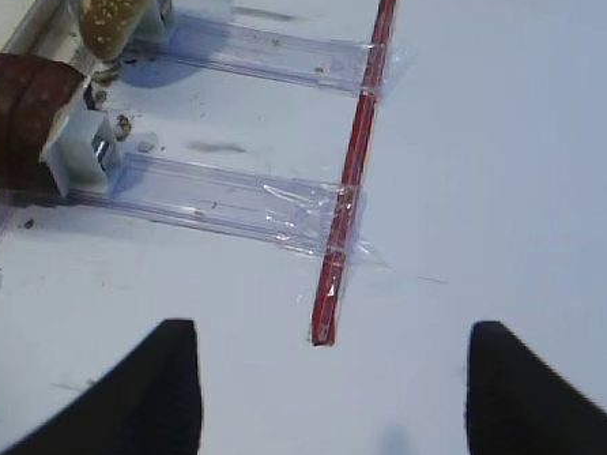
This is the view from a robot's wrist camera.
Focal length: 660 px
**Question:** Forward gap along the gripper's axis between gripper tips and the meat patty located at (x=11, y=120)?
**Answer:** 18.3 cm.

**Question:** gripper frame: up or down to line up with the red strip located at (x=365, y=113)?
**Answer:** It's down.

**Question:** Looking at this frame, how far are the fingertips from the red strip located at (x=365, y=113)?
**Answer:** Roughly 27.1 cm.

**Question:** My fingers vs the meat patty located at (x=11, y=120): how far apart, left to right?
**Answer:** Around 13.9 cm left.

